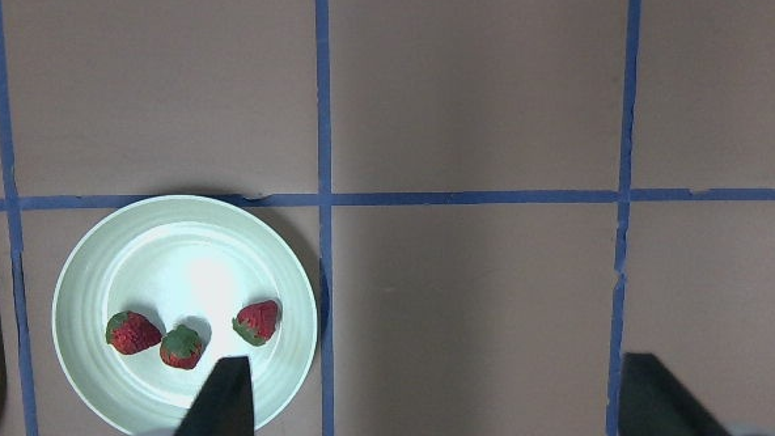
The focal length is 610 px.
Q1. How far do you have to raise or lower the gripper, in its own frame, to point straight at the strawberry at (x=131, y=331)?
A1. down: 10.3 centimeters

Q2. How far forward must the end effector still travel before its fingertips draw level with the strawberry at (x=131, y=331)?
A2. 28.1 centimeters

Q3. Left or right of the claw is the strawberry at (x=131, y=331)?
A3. left

